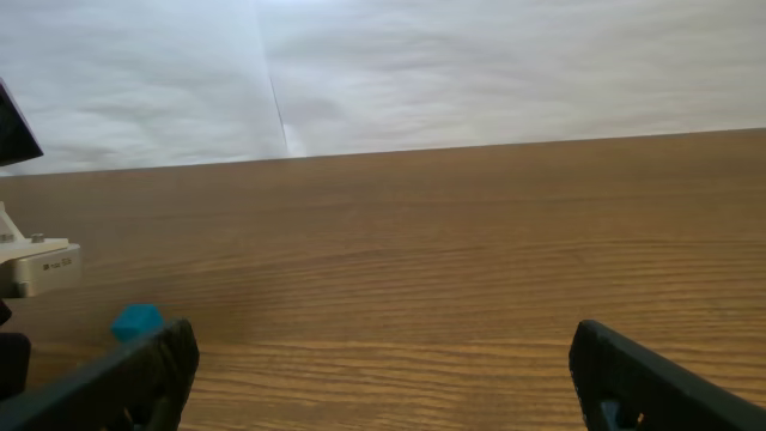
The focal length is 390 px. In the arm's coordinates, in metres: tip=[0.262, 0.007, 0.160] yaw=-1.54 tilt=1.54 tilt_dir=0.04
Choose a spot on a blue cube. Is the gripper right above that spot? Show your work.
Blue cube: pixel (138, 320)
Where the gripper would land: below the picture
Offset right in the picture ≈ -0.227 m
Offset up in the picture ≈ 0.169 m
Picture right, in the arm's axes = (cos(yaw), sin(yaw)) = (cos(-1.54), sin(-1.54)) = (0.031, -1.000)
Picture up, in the arm's axes = (-sin(yaw), cos(yaw)) = (1.000, 0.031)
Move = offset right · picture right + offset up · picture up = -0.227 · (0.031, -1.000) + 0.169 · (1.000, 0.031) = (0.162, 0.232) m
Goal = tip + move = (0.262, 0.007) + (0.162, 0.232) = (0.424, 0.239) m
Distance to move = √(0.162² + 0.232²) = 0.283 m
Lined up (within 0.02 m)? 0.283 ≥ 0.02, so no
